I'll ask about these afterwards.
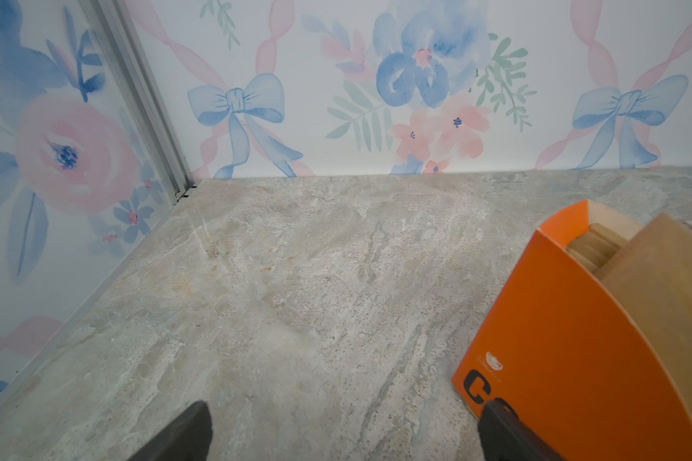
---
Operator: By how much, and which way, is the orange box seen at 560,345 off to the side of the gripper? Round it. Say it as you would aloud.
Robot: Right by nine centimetres.
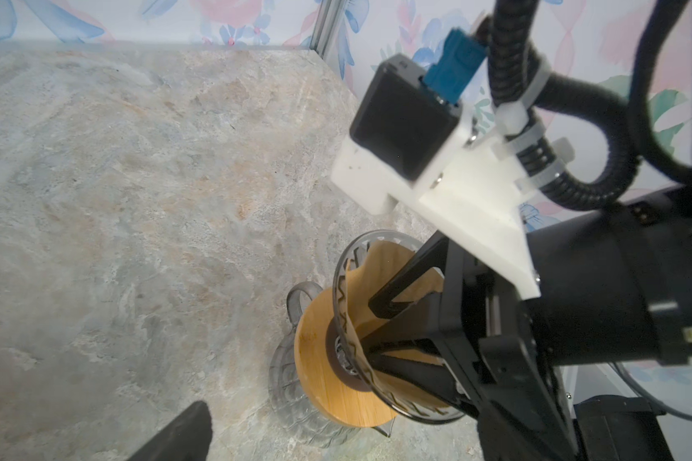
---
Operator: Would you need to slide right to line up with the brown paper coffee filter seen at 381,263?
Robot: Yes.
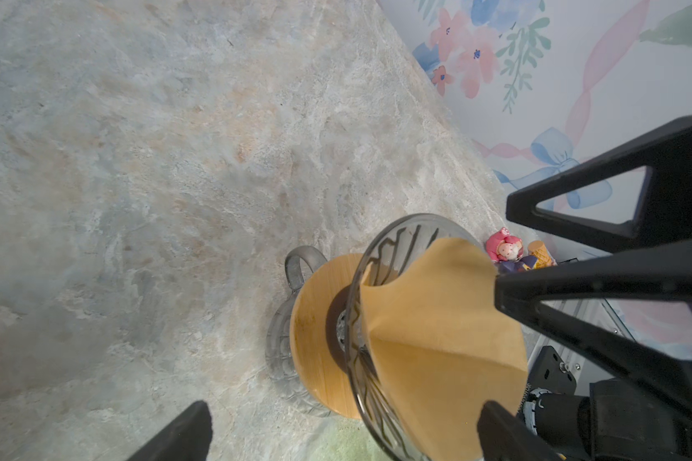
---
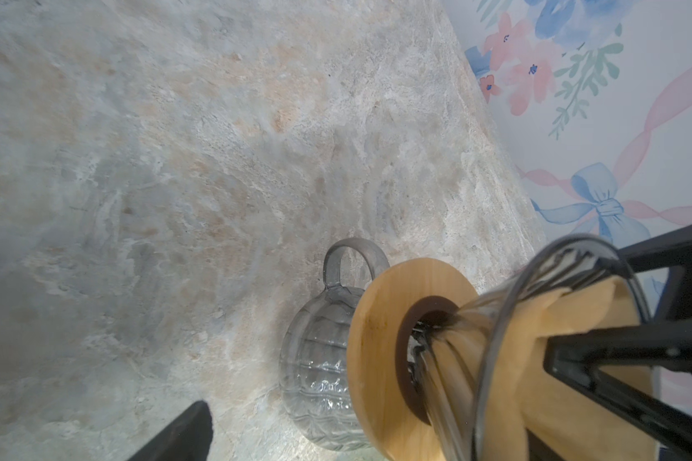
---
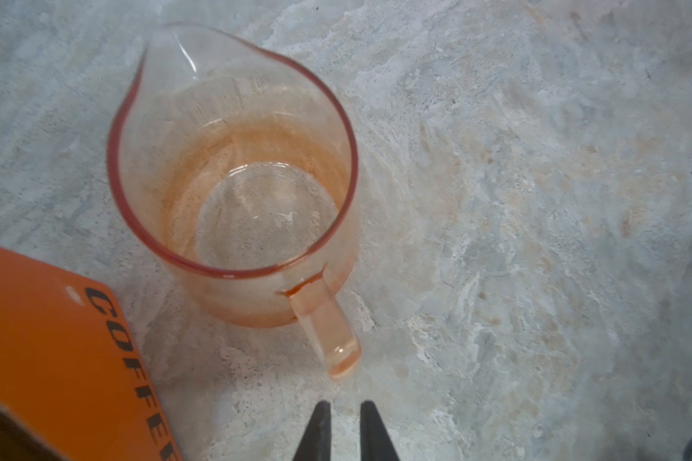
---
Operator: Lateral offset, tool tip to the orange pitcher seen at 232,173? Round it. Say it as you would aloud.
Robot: Left by seven centimetres.
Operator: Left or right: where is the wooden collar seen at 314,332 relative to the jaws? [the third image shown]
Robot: Left.
